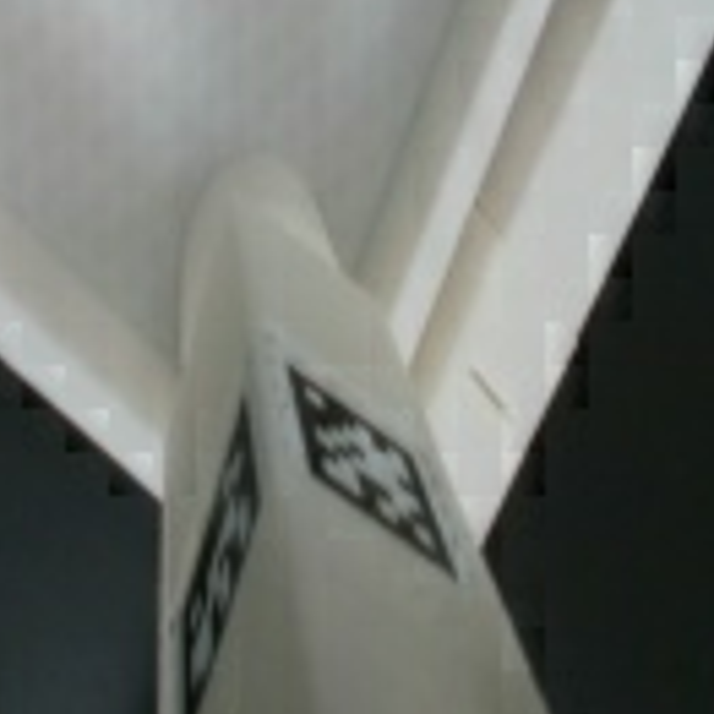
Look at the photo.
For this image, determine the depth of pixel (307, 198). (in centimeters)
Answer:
17.8
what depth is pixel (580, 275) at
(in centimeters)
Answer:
17.0
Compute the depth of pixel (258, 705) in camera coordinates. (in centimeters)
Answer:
8.0
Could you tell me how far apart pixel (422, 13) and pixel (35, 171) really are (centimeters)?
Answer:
8.4
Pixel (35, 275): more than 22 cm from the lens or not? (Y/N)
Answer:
N.
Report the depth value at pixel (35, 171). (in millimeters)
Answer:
174
